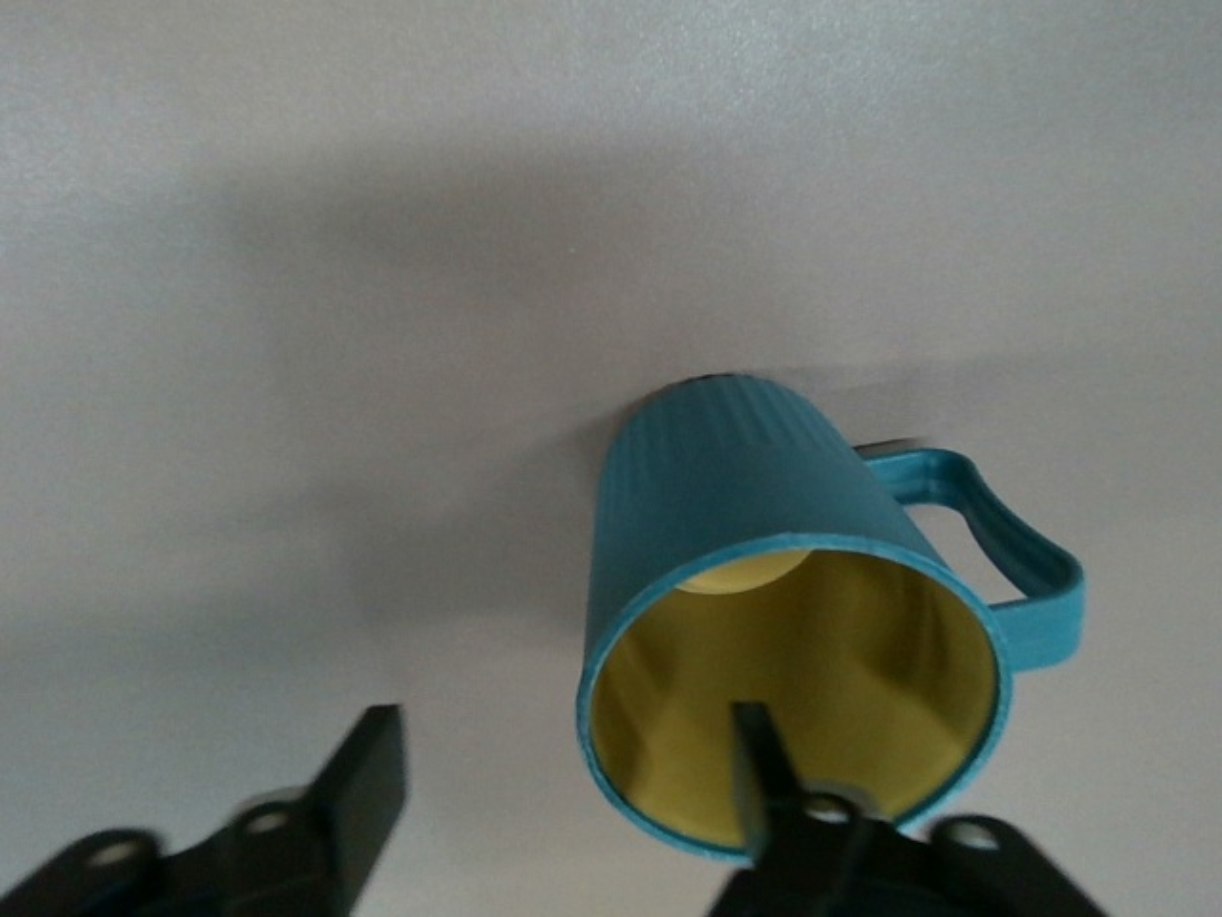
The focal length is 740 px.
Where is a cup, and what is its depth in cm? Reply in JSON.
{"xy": [764, 518], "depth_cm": 13.4}
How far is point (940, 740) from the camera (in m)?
0.153
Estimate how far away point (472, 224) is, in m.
0.190
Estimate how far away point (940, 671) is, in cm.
15.8
